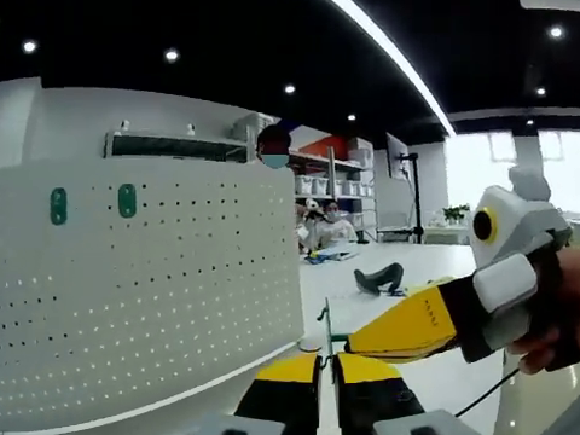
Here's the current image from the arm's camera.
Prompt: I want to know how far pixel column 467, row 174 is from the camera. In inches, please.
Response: 175.8 in

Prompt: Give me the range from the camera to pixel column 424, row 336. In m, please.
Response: 0.088 m

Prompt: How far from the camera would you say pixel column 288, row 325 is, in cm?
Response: 49.4 cm

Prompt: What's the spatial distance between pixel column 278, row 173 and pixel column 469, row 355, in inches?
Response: 17.3 in

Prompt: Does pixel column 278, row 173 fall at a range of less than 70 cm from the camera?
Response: yes

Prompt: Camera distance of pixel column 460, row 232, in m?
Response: 2.663 m

